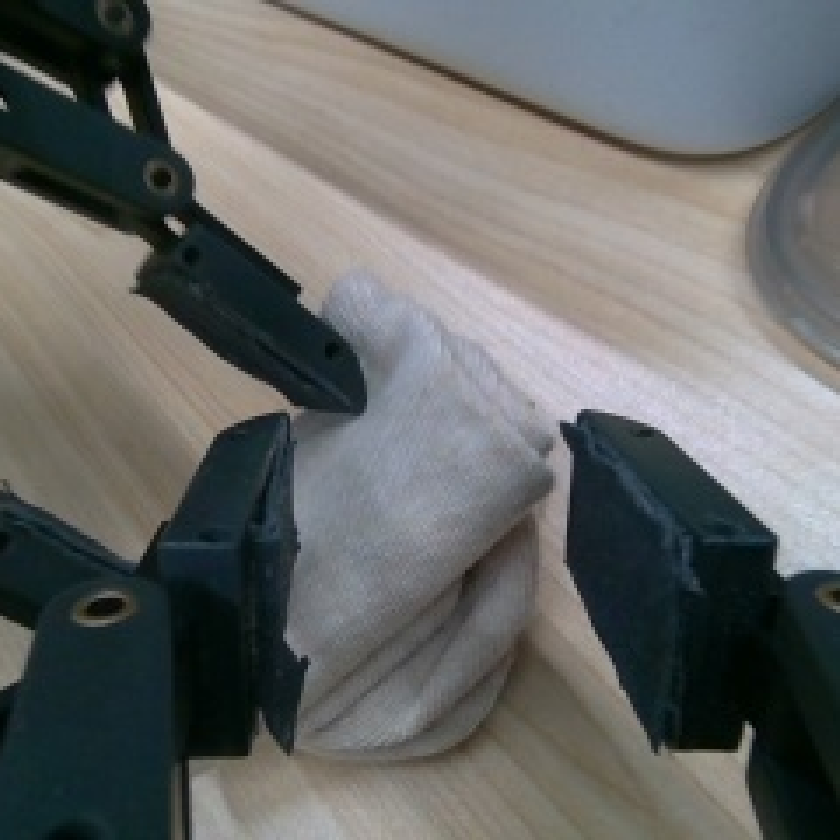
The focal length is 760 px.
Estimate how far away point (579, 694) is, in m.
0.124
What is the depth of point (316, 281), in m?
0.186
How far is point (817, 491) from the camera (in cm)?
12.9
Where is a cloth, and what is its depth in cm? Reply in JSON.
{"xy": [418, 474], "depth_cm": 11.0}
